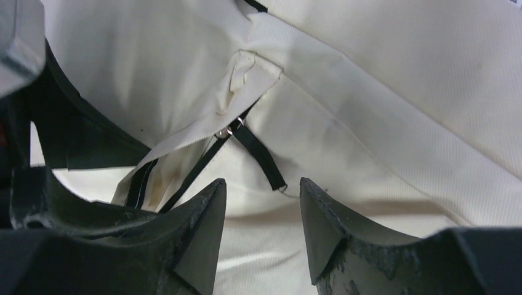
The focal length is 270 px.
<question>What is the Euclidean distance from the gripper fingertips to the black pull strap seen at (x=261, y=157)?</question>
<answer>About 2.4 cm.</answer>
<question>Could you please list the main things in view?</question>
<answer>Cream fabric, black strap, black gripper fingers</answer>
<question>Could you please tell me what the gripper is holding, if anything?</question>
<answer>It doesn't appear to be holding anything</answer>
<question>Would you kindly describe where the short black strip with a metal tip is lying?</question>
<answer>It is lying on the cream fabric, next to the zipper-like black line.</answer>
